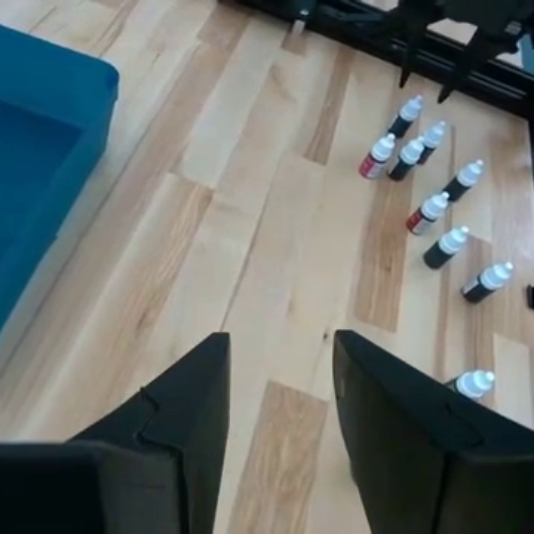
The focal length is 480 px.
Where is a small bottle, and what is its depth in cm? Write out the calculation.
Position in the image: (494, 276)
Opposite edges: (464, 297), (512, 265)
Apparent size = sqrt((512 - 464)^2 + (297 - 265)^2) = 58 px
Physical size: about 4.7 cm
Distance = focal length * physical size / apparent size = 480 * 4.7 / 58 = 38.9 cm
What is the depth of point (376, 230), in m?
0.44
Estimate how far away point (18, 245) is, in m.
0.28
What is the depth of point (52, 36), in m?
0.47
